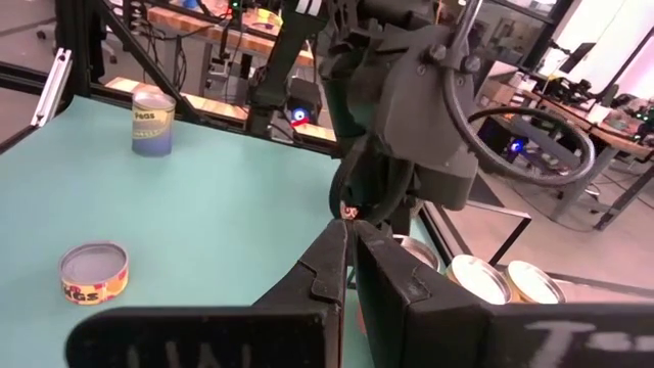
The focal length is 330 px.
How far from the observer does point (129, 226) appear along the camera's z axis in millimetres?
460

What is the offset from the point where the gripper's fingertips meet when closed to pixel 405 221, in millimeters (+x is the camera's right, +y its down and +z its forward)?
(72, 21, 240)

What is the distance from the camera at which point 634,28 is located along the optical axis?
11.155 ft

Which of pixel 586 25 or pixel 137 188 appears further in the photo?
pixel 586 25

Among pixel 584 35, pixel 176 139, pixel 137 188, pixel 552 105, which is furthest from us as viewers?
pixel 584 35

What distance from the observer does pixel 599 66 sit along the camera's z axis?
11.591 feet

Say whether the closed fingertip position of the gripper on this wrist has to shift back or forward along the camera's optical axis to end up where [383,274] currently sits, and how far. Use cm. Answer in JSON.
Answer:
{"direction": "back", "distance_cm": 3.7}

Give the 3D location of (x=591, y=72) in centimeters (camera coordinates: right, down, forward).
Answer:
(284.3, -119.3, 356.6)

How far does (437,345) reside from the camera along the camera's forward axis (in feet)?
0.155

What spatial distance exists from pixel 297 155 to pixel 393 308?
0.711 m

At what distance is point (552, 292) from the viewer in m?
0.390

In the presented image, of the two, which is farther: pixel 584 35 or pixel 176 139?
pixel 584 35

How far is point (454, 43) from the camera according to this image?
19.2 cm

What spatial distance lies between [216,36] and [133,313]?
166.6 cm

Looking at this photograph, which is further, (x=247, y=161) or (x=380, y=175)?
(x=247, y=161)

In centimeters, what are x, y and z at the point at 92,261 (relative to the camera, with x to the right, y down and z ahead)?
(-26.5, 8.8, 37.9)

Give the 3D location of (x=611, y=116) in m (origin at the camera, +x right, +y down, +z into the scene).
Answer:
(2.530, -0.597, 2.947)

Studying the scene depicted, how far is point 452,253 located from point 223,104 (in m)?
0.629

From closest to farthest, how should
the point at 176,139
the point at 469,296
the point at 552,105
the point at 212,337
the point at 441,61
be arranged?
the point at 212,337
the point at 469,296
the point at 441,61
the point at 176,139
the point at 552,105

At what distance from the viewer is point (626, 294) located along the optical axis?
7.341 ft

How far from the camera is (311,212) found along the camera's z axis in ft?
2.021

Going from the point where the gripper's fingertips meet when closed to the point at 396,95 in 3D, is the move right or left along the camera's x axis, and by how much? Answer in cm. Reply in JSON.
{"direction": "right", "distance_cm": 3.1}

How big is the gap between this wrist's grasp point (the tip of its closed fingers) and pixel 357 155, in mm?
172

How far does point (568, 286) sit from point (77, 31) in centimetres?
265.7

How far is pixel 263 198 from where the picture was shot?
60.5cm

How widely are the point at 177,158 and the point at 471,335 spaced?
65.6 cm

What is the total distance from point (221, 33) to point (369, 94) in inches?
58.62
